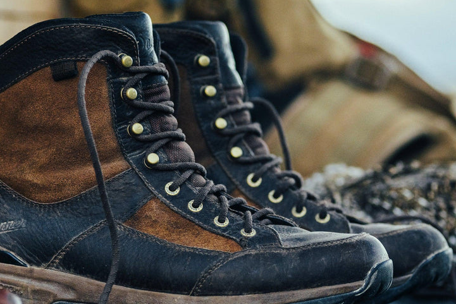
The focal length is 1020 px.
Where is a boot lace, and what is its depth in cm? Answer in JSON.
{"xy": [163, 165], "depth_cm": 69.4}
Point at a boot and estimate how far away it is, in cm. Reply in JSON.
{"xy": [259, 168], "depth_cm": 79.0}
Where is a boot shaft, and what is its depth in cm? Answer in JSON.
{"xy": [52, 109], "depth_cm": 69.5}
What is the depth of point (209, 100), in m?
0.786
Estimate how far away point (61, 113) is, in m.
0.693
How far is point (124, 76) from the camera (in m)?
0.695
